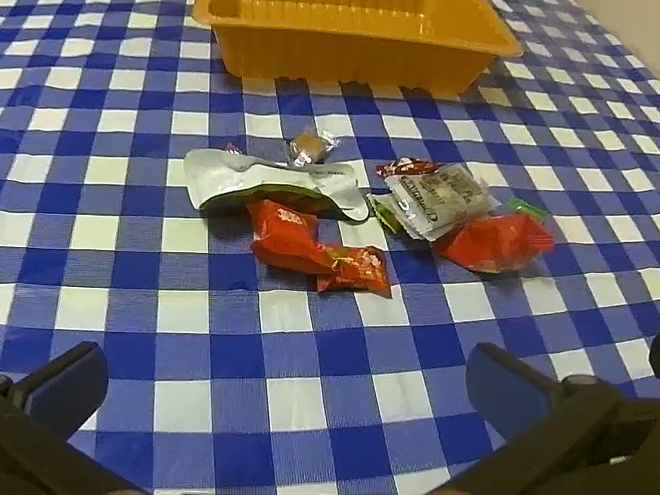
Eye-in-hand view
<question>Find the true width of the red snack packet at (493, 243). In centimeters, please. A rough figure will do.</question>
<answer>Approximately 3 cm.</answer>
